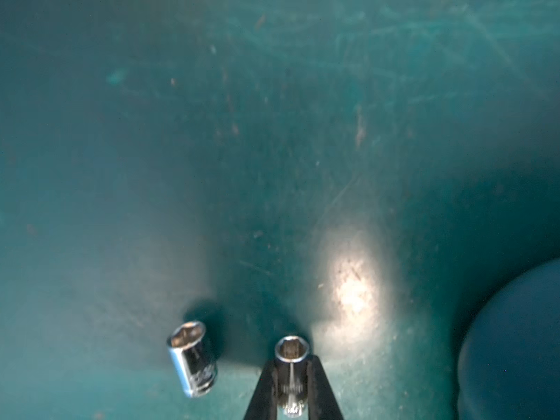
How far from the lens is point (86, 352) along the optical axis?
0.303 feet

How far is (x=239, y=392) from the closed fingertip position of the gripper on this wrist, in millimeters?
29

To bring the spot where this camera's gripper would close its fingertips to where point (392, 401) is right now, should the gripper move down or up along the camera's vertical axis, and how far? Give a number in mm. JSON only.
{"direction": "down", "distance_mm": 25}

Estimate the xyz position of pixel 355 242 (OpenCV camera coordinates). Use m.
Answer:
(0.026, 0.011, 0.078)

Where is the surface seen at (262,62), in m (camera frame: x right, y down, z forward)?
(-0.004, -0.037, 0.065)

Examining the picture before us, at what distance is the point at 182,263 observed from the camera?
0.268ft

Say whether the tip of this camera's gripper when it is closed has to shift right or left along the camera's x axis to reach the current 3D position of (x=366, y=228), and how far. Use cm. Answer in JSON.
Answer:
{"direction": "right", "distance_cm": 2.4}

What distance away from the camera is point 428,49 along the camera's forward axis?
0.063m

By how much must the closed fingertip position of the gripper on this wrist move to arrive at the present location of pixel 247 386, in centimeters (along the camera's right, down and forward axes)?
(-1.9, 1.5, 0.3)

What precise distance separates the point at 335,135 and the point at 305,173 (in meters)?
0.014

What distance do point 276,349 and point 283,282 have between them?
0.99 inches

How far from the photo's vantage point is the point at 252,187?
0.243 ft

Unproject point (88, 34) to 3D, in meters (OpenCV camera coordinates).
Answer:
(-0.049, -0.042, 0.065)

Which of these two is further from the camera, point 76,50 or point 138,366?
point 138,366

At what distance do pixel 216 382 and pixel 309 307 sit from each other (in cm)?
5.0

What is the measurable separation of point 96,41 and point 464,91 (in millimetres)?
100

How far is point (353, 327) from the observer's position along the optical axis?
0.087 meters

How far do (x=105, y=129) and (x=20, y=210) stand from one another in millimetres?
38

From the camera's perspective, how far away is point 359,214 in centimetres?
7.6

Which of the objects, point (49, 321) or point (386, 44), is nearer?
point (386, 44)

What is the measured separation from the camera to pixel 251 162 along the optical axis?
0.072 m

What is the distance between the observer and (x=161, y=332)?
0.293 feet

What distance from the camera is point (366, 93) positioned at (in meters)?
0.066
